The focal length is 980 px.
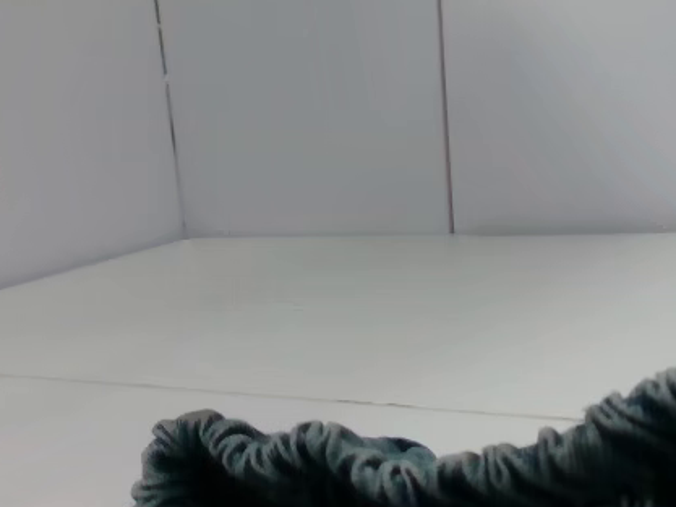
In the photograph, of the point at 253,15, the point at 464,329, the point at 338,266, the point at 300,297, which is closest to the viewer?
the point at 464,329

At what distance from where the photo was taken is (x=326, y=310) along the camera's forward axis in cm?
81.0

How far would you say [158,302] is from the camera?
906 millimetres

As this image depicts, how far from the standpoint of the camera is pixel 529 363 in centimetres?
60.0

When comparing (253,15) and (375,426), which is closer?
(375,426)

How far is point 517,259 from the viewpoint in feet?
3.164

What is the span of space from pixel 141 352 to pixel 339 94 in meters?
0.538

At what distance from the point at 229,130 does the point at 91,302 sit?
0.383 m

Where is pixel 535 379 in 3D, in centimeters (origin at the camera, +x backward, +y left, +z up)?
(-56.8, -11.4, -7.3)

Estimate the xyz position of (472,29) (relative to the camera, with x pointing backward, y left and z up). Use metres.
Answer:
(-1.077, -0.144, 0.240)

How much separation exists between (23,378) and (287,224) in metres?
0.590

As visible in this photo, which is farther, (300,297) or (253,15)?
(253,15)

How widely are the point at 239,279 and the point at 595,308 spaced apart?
38.7 centimetres

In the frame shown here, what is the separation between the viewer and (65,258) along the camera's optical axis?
1.135 meters

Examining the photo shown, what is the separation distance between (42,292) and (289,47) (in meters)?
0.416

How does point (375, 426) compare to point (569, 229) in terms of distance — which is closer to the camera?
point (375, 426)

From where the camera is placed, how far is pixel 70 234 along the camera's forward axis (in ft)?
3.738

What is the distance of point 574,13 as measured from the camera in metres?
1.024

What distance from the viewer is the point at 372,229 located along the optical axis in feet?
3.862

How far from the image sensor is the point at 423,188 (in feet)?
3.723

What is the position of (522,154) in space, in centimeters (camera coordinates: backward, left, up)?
(-107.5, -19.9, 10.7)

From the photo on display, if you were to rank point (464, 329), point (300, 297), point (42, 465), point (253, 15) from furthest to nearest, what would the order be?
point (253, 15) > point (300, 297) > point (464, 329) > point (42, 465)

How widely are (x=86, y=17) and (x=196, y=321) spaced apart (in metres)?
0.516
